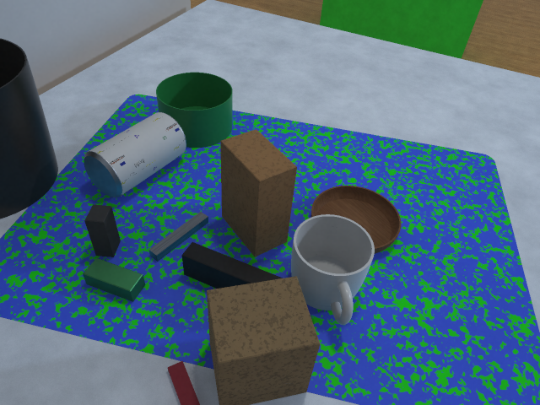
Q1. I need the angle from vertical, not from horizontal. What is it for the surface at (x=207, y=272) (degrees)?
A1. 0

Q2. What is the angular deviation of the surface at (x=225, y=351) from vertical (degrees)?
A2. 90

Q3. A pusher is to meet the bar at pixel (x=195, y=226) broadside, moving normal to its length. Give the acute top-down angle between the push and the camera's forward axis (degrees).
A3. 52

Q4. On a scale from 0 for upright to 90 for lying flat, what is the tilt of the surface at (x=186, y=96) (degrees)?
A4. 0

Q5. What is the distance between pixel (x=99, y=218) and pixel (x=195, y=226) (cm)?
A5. 11.0

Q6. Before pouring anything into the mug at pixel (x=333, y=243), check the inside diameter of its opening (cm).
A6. 7.6

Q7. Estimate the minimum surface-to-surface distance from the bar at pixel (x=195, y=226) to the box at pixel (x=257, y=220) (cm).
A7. 1.9

